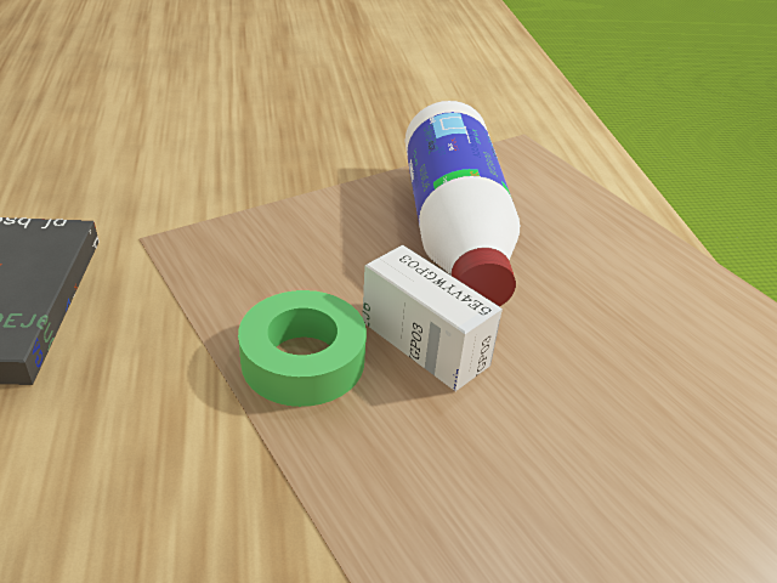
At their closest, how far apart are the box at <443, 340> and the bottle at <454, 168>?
around 0.5 cm

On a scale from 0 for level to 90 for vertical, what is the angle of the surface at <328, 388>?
around 90 deg

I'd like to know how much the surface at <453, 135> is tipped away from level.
around 9 deg

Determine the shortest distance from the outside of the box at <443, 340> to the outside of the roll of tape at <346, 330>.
around 1.0 cm

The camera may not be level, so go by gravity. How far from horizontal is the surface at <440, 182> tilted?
around 40 deg

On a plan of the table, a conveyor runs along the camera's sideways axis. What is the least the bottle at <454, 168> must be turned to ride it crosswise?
around 7 deg

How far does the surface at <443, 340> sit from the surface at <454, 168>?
around 11.1 cm

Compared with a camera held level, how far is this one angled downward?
around 39 deg

